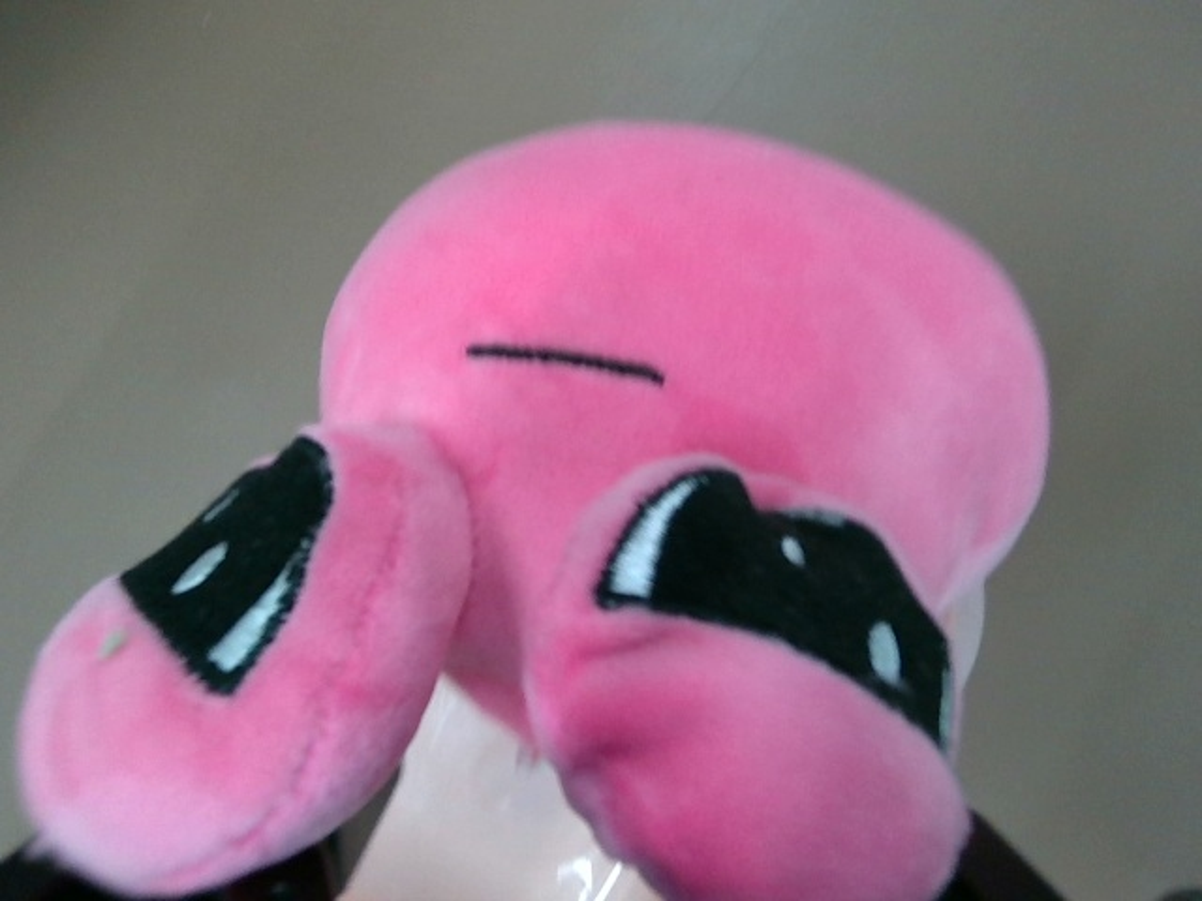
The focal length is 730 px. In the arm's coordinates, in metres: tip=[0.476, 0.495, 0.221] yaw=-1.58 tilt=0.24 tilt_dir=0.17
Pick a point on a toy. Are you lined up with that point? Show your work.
Toy: at (695, 472)
Going straight down, the gripper lands at: (601, 615)
Offset right in the picture ≈ 0.029 m
Offset up in the picture ≈ 0.051 m
Picture right, in the arm's axes = (cos(yaw), sin(yaw)) = (cos(-1.58), sin(-1.58)) = (-0.009, -1.000)
Picture up, in the arm's axes = (-sin(yaw), cos(yaw)) = (1.000, -0.009)
Move = offset right · picture right + offset up · picture up = 0.029 · (-0.009, -1.000) + 0.051 · (1.000, -0.009) = (0.051, -0.029) m
Goal = tip + move = (0.476, 0.495) + (0.051, -0.029) = (0.527, 0.466) m
Distance to move = √(0.051² + (-0.029)²) = 0.059 m
Lined up (within 0.02 m)? 0.059 ≥ 0.02, so no
